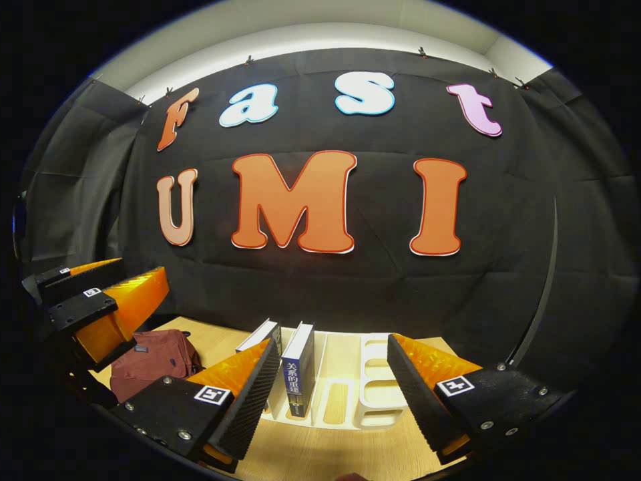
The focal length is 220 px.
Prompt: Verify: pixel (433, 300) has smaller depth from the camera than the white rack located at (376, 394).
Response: nope

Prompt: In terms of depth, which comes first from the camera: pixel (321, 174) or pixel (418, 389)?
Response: pixel (418, 389)

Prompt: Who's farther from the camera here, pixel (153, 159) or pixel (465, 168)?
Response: pixel (153, 159)

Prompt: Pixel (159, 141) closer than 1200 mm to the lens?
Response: yep

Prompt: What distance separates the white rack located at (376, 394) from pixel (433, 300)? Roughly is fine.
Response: about 378 mm

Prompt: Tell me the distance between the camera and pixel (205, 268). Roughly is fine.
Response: about 647 mm

